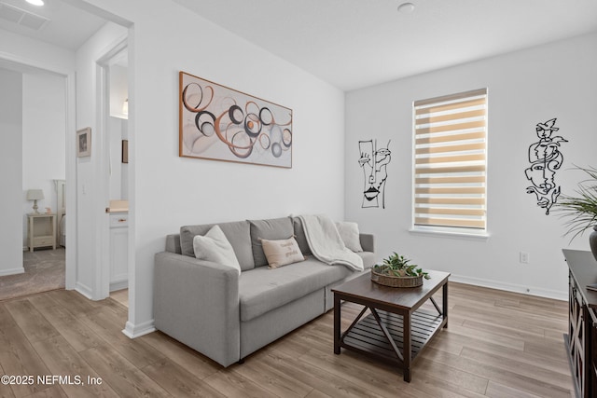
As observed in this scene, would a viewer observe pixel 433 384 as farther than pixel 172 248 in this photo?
No

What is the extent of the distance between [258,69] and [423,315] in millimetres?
2907

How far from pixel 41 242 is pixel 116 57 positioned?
4388mm

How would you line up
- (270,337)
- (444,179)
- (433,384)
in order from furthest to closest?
(444,179), (270,337), (433,384)

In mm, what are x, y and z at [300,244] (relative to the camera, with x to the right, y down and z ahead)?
(26, 507, 3473)

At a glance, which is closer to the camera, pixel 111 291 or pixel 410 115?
pixel 111 291

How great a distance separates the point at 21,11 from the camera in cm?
272

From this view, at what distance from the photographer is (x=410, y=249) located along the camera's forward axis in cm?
422

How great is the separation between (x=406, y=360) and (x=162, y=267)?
5.84 feet

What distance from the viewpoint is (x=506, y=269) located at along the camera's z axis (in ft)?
11.7

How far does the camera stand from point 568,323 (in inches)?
97.5

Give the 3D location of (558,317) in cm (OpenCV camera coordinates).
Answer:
(229, 105, 276)

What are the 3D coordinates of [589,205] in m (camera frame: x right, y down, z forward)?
(1.54, 0.03, 1.66)

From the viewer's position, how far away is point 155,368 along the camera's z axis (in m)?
1.95

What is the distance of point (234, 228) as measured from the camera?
287 cm

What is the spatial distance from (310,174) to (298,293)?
6.86 feet

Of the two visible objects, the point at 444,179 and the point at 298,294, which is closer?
the point at 298,294

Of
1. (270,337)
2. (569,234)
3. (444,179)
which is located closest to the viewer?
(270,337)

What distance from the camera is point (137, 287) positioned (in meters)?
2.41

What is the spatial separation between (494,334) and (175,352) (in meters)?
2.39

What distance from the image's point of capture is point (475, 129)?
3.79 meters

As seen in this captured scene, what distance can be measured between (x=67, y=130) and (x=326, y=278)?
10.7ft

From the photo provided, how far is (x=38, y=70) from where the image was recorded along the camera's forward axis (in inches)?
128
